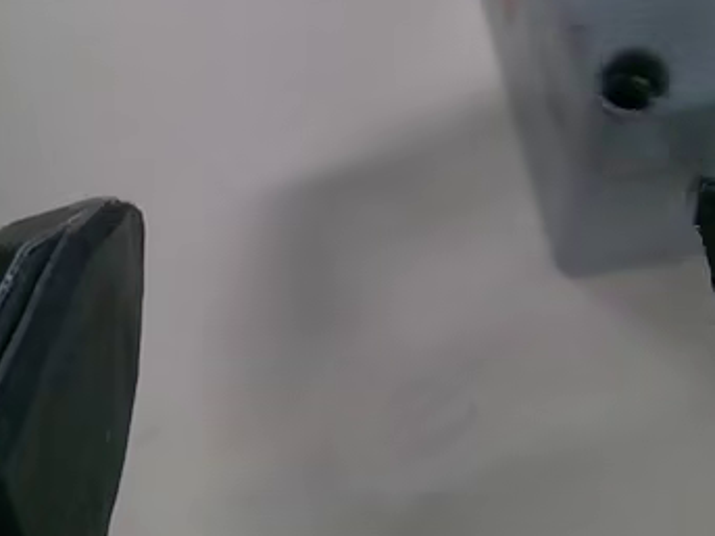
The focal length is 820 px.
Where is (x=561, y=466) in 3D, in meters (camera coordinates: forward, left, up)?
(0.122, -0.029, -0.028)

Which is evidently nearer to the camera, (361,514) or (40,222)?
(40,222)

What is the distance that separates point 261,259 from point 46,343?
0.075 metres

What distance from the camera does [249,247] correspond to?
14.2cm

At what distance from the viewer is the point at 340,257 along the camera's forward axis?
0.459 feet

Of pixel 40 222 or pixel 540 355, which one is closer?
pixel 40 222

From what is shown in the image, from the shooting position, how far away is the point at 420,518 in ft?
0.408

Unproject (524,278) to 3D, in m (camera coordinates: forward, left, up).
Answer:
(0.135, -0.027, -0.002)

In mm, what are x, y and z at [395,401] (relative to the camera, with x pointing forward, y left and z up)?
(131, -6, -21)

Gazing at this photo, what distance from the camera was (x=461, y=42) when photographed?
0.151 meters

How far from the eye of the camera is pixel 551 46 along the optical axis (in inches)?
4.08

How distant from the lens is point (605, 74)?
0.291 ft

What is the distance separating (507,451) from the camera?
0.125 meters

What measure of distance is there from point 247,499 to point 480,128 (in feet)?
0.240

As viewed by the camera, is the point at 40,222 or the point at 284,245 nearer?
the point at 40,222

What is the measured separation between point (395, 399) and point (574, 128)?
5.2 centimetres

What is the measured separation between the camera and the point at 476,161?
0.144 metres

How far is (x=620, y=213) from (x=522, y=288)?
2.7cm

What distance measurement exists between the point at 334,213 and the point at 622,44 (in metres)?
0.065

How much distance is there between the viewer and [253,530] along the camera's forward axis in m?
0.126

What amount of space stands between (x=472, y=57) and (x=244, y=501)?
0.283 ft
